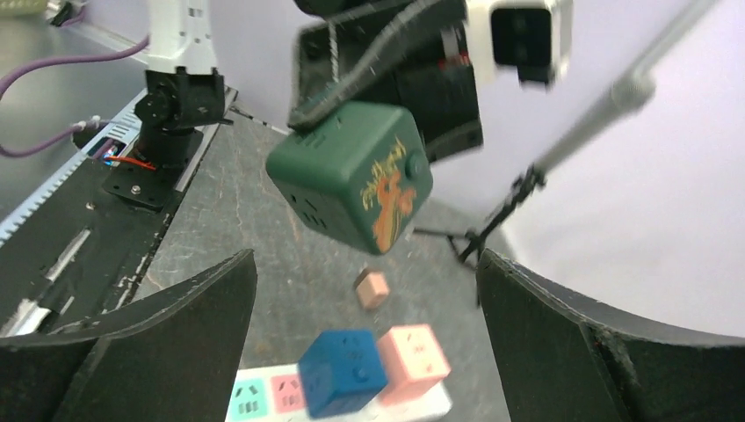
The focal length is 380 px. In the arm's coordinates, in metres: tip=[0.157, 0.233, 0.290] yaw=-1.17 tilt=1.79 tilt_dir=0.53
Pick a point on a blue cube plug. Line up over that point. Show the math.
Blue cube plug: pixel (340, 365)
Spot straight below the gripper: below the picture
Gap right in the picture: about 0.082 m
Gap up in the picture: about 0.084 m
Picture right, in the arm's axes = (cos(yaw), sin(yaw)) = (cos(-1.17), sin(-1.17)) = (0.390, -0.921)
Picture up, in the arm's axes = (-sin(yaw), cos(yaw)) = (0.921, 0.390)
Move = gap right * picture right + gap up * picture up = 0.082 * (0.390, -0.921) + 0.084 * (0.921, 0.390) = (0.109, -0.043) m
New position = tip + move = (0.157, 0.233) + (0.109, -0.043) = (0.266, 0.190) m
Length of the move = sqrt(0.109^2 + (-0.043)^2) = 0.117 m
Lined up to begin with (within 0.02 m)? 0.117 >= 0.02, so no
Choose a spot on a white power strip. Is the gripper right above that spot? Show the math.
White power strip: pixel (259, 402)
Spot straight below the gripper: below the picture
Gap right in the picture: about 0.031 m
Gap up in the picture: about 0.063 m
Picture right, in the arm's axes = (cos(yaw), sin(yaw)) = (cos(-1.17), sin(-1.17)) = (0.390, -0.921)
Picture up, in the arm's axes = (-sin(yaw), cos(yaw)) = (0.921, 0.390)
Move = gap right * picture right + gap up * picture up = 0.031 * (0.390, -0.921) + 0.063 * (0.921, 0.390) = (0.070, -0.004) m
New position = tip + move = (0.157, 0.233) + (0.070, -0.004) = (0.227, 0.229) m
Length of the move = sqrt(0.070^2 + (-0.004)^2) = 0.070 m
Lined up (within 0.02 m)? 0.070 >= 0.02, so no
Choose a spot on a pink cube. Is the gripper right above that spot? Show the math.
Pink cube: pixel (412, 356)
Spot straight below the gripper: below the picture
Gap right in the picture: about 0.163 m
Gap up in the picture: about 0.118 m
Picture right, in the arm's axes = (cos(yaw), sin(yaw)) = (cos(-1.17), sin(-1.17)) = (0.390, -0.921)
Picture up, in the arm's axes = (-sin(yaw), cos(yaw)) = (0.921, 0.390)
Move = gap right * picture right + gap up * picture up = 0.163 * (0.390, -0.921) + 0.118 * (0.921, 0.390) = (0.172, -0.104) m
New position = tip + move = (0.157, 0.233) + (0.172, -0.104) = (0.329, 0.129) m
Length of the move = sqrt(0.172^2 + (-0.104)^2) = 0.201 m
Lined up (within 0.02 m)? 0.201 >= 0.02, so no
